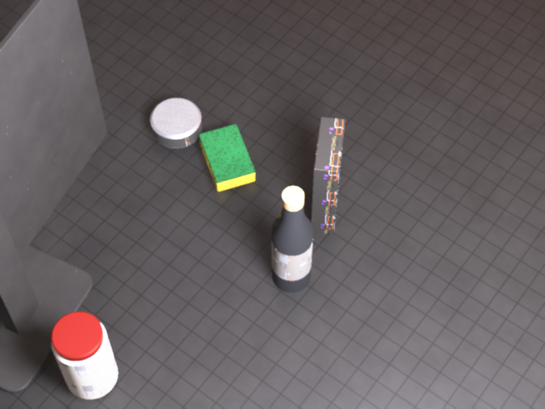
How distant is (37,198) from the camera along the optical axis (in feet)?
5.066

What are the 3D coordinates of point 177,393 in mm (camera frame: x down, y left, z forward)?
(274, 138, 1564)

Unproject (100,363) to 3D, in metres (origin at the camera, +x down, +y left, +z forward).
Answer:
(0.218, 0.236, 1.478)

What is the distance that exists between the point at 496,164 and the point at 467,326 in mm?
305

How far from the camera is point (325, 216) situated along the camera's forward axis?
5.440 ft

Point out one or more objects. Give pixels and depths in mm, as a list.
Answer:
- can (176, 123): 1778 mm
- box (327, 175): 1562 mm

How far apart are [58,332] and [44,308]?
7.08 inches

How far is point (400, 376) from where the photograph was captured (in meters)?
1.576

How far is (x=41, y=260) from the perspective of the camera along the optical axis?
1.670m

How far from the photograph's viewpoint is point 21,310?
62.09 inches

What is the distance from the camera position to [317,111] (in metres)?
1.834

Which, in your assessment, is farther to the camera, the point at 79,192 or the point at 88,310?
the point at 79,192

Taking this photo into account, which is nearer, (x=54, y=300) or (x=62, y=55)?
(x=62, y=55)

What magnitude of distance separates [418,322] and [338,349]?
0.427 ft

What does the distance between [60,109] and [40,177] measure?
0.103 meters

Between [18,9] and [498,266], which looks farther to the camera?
[18,9]

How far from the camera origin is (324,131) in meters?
1.589

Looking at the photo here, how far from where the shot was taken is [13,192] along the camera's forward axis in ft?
4.822
